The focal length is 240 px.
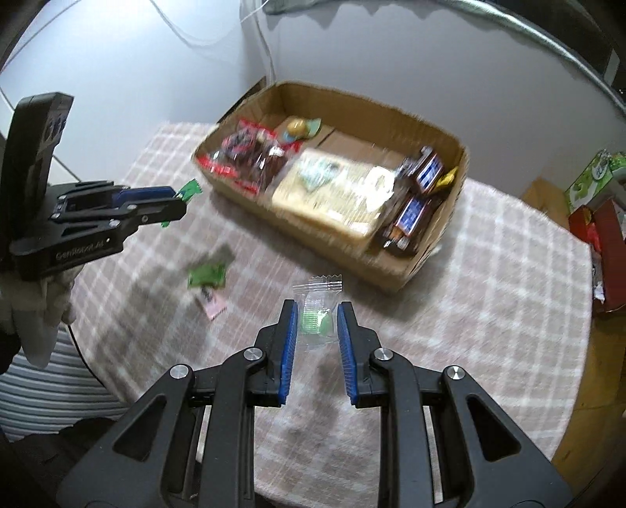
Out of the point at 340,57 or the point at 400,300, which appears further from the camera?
the point at 340,57

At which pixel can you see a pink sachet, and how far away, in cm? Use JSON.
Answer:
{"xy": [213, 307], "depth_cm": 22.1}

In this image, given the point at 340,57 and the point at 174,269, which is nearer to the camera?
the point at 174,269

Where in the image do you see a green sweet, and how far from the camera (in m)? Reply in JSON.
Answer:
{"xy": [207, 274], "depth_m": 0.234}

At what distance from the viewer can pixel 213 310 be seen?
0.721 ft

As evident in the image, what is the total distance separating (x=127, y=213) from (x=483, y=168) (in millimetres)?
866

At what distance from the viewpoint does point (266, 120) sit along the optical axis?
11.51 inches

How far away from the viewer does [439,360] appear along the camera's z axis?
0.177m

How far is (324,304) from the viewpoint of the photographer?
127 mm

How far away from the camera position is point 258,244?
245mm

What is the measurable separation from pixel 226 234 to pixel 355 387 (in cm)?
22.6

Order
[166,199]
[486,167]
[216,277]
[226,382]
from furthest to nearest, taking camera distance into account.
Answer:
[486,167] > [216,277] > [166,199] > [226,382]

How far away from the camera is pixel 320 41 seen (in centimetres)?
47.4

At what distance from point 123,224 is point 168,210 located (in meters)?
0.043

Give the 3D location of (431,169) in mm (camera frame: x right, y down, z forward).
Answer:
(116, -77, 210)

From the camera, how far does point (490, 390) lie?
151 mm

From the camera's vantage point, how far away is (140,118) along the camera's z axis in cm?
34.0

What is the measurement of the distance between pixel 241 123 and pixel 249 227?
0.132 m

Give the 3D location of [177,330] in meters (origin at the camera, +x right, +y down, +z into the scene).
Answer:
(-0.144, 0.088, 0.215)
